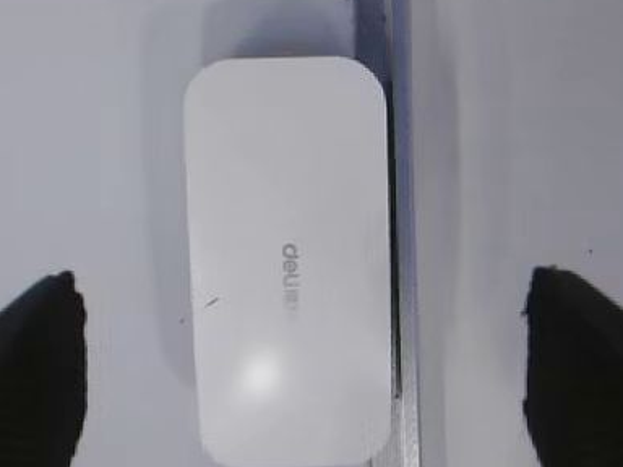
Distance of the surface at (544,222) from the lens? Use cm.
Depth: 28.2 cm.
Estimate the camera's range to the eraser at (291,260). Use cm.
24.5 cm.
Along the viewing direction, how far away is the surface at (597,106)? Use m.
Close to 0.272 m.
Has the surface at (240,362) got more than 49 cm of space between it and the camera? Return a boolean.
False
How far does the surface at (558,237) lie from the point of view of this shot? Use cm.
28.4 cm or so.
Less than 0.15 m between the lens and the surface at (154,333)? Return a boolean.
False
